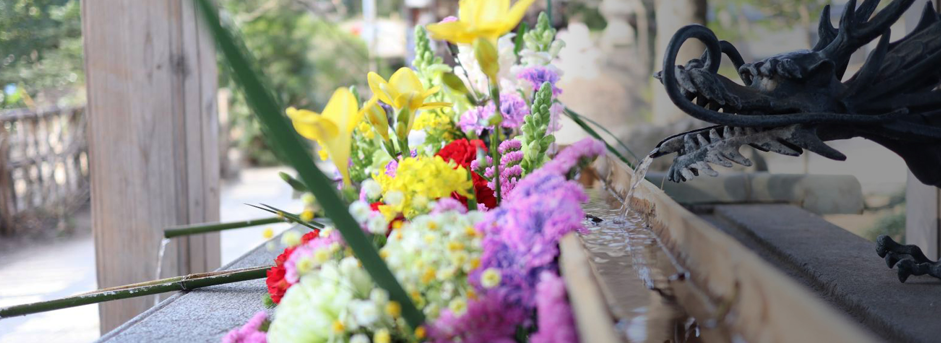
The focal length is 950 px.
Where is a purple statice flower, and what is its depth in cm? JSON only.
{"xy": [529, 233], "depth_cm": 62.1}
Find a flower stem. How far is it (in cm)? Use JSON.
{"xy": [496, 138], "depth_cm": 74.8}
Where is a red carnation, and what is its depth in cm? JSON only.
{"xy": [280, 270], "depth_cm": 80.2}
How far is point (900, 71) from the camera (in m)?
0.819
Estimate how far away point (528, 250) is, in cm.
61.5
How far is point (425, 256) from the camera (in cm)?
61.7
